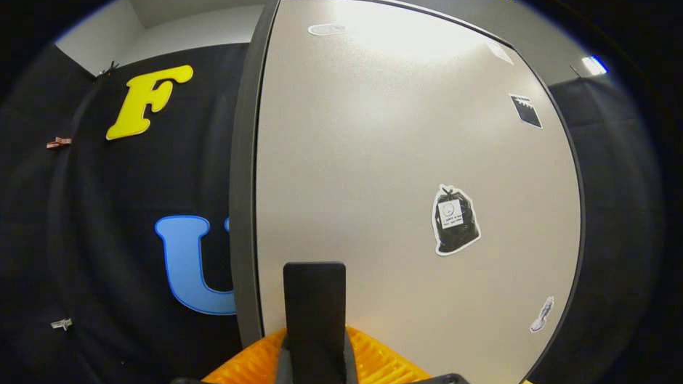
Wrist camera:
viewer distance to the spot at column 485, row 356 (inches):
5.4
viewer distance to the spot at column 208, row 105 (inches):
22.1
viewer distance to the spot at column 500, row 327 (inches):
5.7
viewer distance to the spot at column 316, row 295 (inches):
3.8
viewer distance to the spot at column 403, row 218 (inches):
5.7
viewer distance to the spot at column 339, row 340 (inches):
3.6
